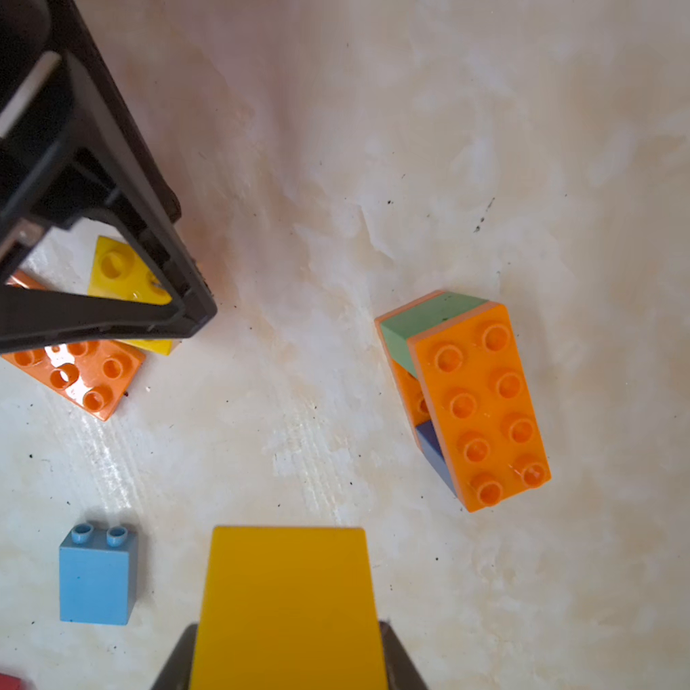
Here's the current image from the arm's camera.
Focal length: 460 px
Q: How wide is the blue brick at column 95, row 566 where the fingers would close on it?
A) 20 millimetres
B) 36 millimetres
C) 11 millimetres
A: B
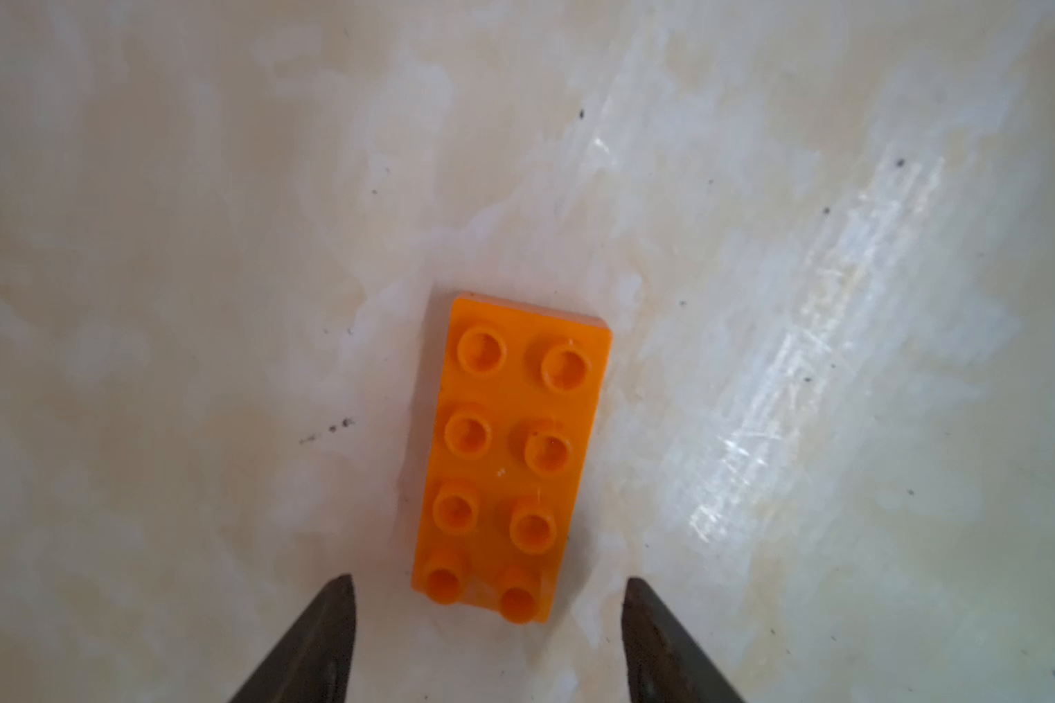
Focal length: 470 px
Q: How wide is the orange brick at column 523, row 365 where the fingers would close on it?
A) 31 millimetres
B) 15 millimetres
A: A
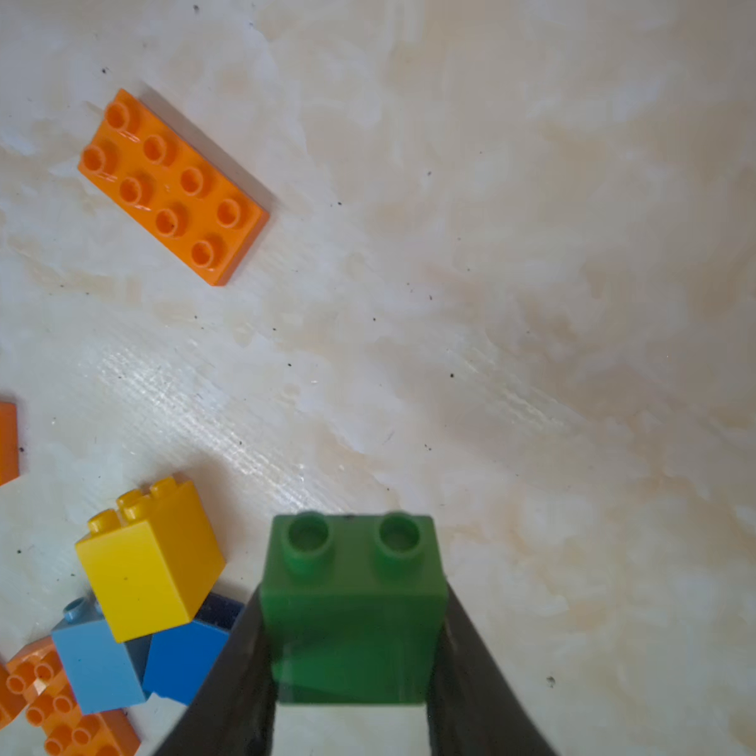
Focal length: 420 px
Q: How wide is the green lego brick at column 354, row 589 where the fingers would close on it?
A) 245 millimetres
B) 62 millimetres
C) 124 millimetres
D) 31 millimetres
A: D
